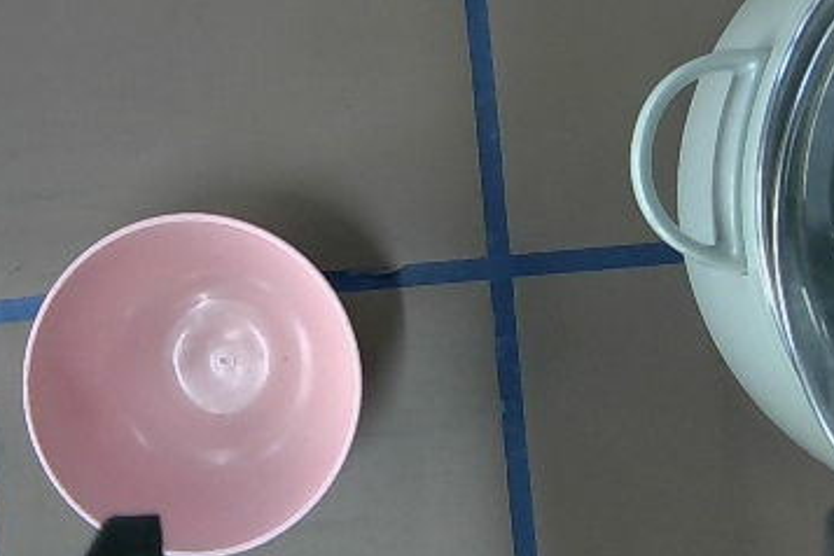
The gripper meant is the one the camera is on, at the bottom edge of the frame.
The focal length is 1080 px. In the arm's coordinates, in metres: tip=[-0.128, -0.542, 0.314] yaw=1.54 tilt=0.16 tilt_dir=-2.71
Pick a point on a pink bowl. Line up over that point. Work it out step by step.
Pink bowl: pixel (192, 367)
Going straight down, the gripper lands at: (483, 306)
Gap right in the picture ~ -0.126 m
Gap up in the picture ~ -0.026 m
Picture right, in the arm's axes = (cos(yaw), sin(yaw)) = (cos(1.54), sin(1.54)) = (0.031, 1.000)
Picture up, in the arm's axes = (-sin(yaw), cos(yaw)) = (-1.000, 0.031)
Move = gap right * picture right + gap up * picture up = -0.126 * (0.031, 1.000) + (-0.026) * (-1.000, 0.031) = (0.022, -0.127) m
Goal = tip + move = (-0.128, -0.542) + (0.022, -0.127) = (-0.106, -0.669) m
Distance to move = sqrt(0.022**2 + (-0.127)**2) = 0.129 m
Lined up before moving (within 0.02 m)? 0.129 >= 0.02, so no
